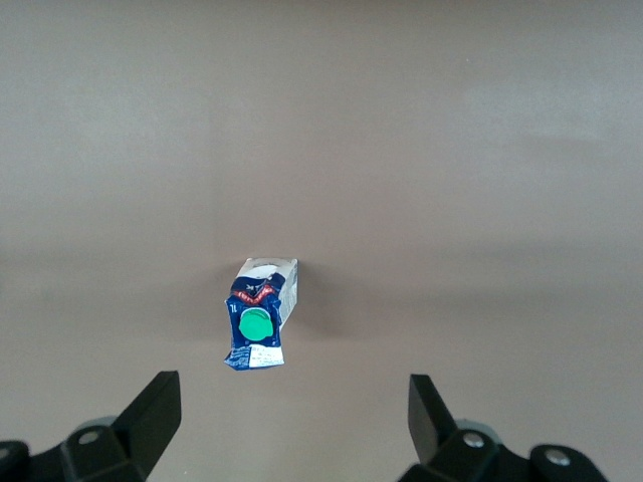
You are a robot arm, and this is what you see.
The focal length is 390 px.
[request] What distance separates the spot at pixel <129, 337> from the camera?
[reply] 0.606 meters
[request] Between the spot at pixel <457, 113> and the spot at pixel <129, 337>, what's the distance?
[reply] 0.596 meters
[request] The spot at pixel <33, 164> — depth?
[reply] 0.551 meters
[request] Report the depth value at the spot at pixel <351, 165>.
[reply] 0.555 meters
